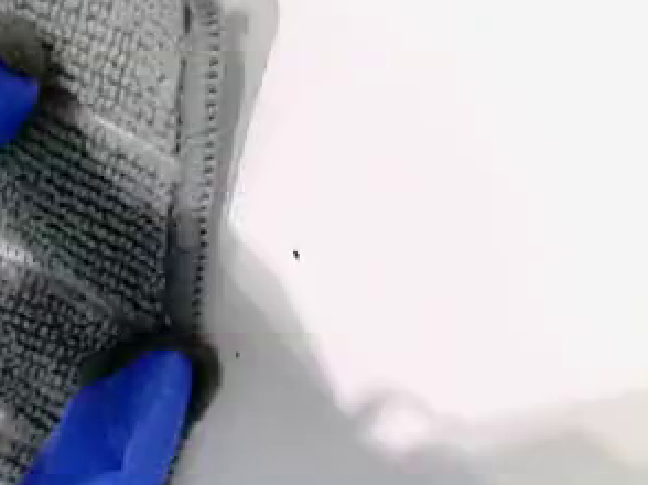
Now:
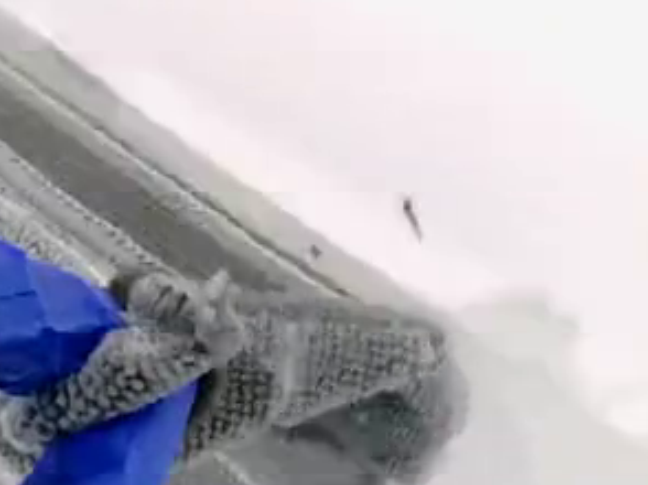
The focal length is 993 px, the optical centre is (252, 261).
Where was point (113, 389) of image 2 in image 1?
moved
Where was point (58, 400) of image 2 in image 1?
moved
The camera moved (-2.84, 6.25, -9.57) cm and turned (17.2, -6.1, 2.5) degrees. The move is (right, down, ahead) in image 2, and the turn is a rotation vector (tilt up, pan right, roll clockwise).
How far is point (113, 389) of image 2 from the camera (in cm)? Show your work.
Match in image 1: it moved, so can't triangulate
Depth ≈ 11.9 cm
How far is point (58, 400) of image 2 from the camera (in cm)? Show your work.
Match in image 1: it moved, so can't triangulate
Depth ≈ 11.8 cm
